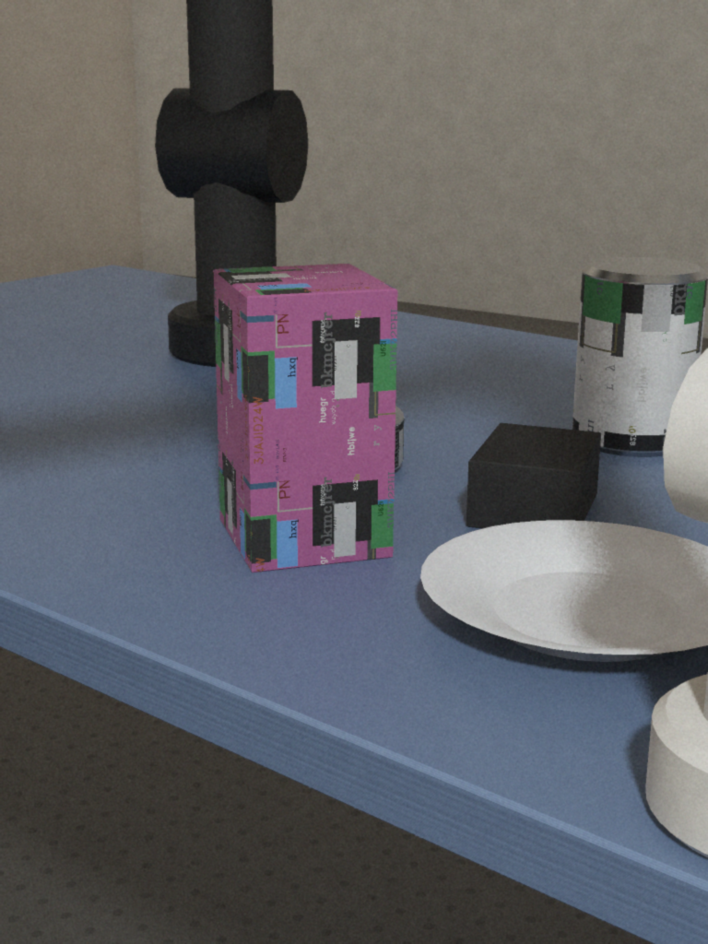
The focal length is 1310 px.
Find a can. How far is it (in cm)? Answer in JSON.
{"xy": [635, 348], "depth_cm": 76.8}
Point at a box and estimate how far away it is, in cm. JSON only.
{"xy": [532, 476], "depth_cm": 65.6}
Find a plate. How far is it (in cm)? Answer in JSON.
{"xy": [576, 587], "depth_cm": 59.3}
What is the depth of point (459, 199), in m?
4.444
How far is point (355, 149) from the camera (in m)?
4.598
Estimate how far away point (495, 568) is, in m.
0.601
